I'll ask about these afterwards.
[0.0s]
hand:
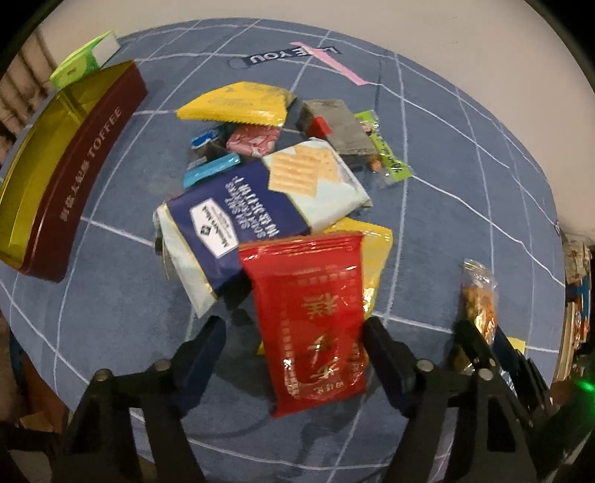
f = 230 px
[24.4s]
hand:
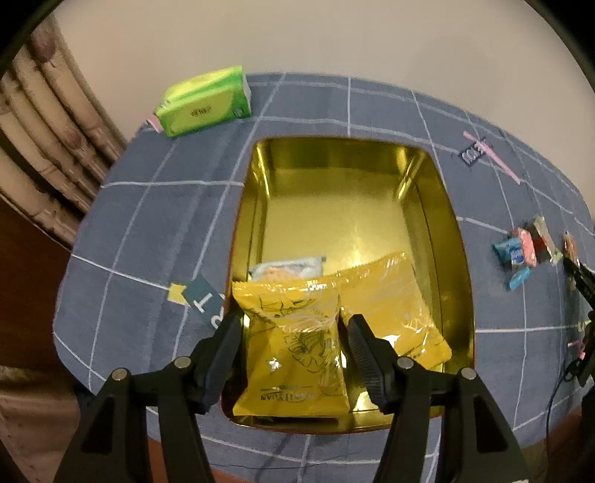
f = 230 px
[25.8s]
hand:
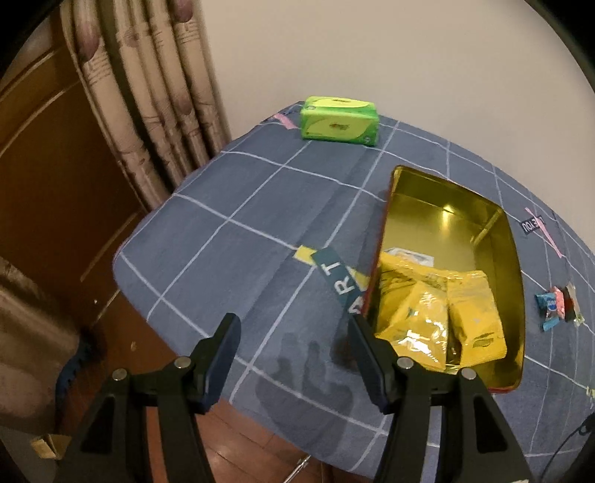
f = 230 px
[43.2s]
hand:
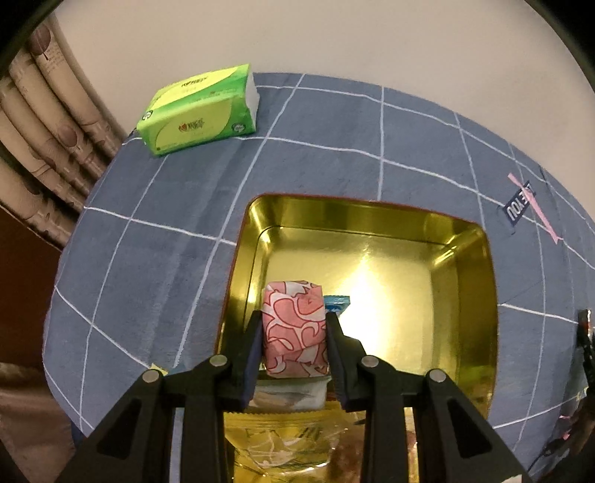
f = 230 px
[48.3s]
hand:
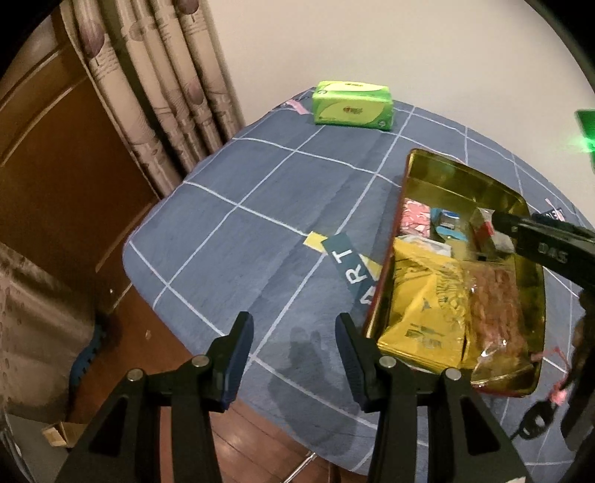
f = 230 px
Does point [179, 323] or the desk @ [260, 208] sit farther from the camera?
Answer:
I'd go with the desk @ [260, 208].
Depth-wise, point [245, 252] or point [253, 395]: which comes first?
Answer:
Looks like point [253, 395].
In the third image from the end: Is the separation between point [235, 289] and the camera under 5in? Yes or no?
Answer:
no
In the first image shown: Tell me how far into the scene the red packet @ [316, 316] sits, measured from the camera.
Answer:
About 4in from the camera.
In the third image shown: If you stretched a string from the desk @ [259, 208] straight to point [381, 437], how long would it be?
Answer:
Approximately 11in.
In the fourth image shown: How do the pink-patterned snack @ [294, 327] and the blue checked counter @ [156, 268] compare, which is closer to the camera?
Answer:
Should be the pink-patterned snack.
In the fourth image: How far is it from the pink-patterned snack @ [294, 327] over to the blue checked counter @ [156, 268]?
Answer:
About 6in apart.
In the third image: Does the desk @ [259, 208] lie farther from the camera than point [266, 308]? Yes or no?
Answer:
yes
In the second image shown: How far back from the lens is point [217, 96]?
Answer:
That's 10in.
